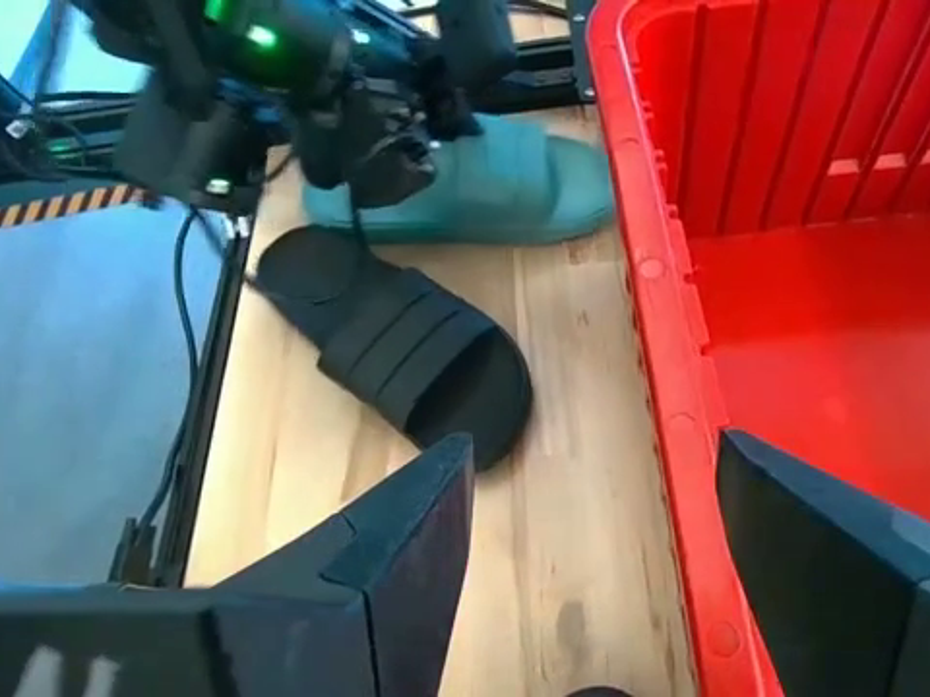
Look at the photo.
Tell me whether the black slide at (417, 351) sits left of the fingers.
yep
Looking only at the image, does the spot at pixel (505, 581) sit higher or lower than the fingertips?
lower
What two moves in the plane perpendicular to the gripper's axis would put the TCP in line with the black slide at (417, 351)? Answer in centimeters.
left 9.1 centimeters, down 8.6 centimeters
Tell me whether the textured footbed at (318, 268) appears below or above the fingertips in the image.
above
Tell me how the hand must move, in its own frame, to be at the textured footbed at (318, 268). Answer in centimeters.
left 17.6 centimeters, down 4.9 centimeters, forward 36.3 centimeters
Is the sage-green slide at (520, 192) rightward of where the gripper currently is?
nope
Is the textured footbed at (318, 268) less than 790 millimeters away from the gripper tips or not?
yep
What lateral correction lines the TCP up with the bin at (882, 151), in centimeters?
right 21.2 centimeters
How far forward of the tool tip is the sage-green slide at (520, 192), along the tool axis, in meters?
0.371 meters
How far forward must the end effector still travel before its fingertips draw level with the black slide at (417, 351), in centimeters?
28.5 centimeters
